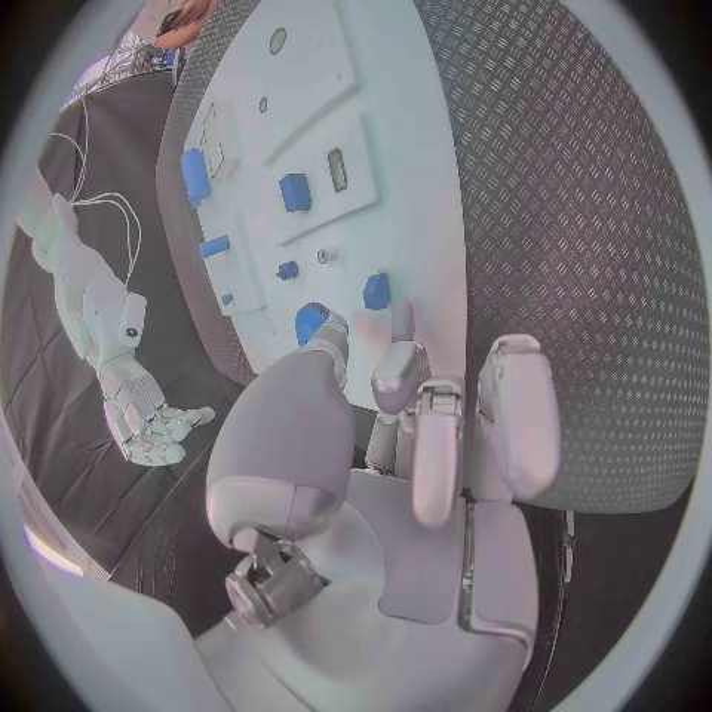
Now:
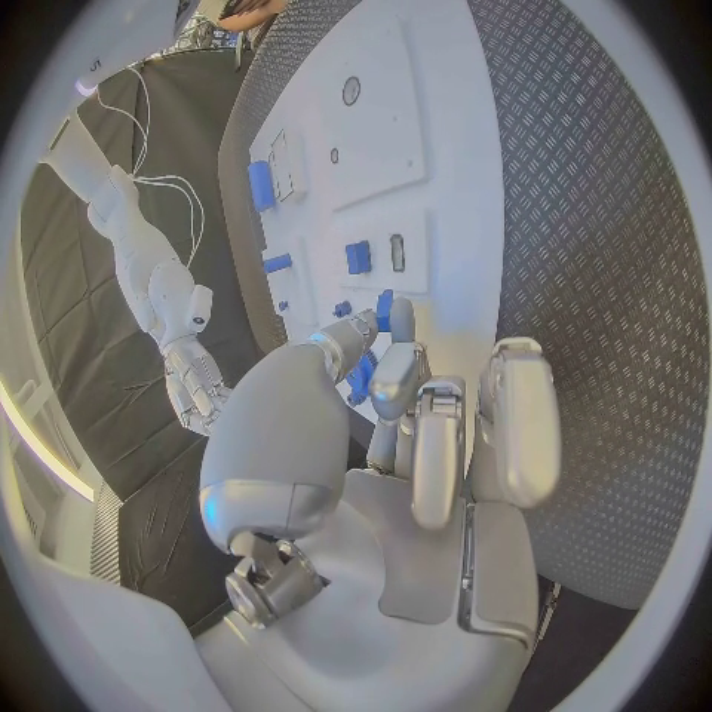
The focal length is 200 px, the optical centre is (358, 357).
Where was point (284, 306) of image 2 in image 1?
[228, 299]
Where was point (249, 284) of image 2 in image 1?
[196, 296]
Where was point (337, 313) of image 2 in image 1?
[281, 274]
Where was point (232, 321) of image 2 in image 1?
[187, 349]
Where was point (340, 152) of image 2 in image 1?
[268, 98]
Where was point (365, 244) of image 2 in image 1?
[302, 176]
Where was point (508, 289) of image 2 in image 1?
[466, 171]
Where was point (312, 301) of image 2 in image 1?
[255, 279]
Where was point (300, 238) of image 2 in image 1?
[236, 212]
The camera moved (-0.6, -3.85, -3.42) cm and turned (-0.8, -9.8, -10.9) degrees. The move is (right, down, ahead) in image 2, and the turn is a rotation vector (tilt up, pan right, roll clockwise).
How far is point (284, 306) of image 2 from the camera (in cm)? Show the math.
In image 1: (228, 299)
Lens distortion: too large to triangulate
Depth by eye: about 32.2 cm
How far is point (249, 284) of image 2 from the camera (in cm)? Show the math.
In image 1: (196, 296)
Lens distortion: too large to triangulate
Depth by eye: about 52.2 cm
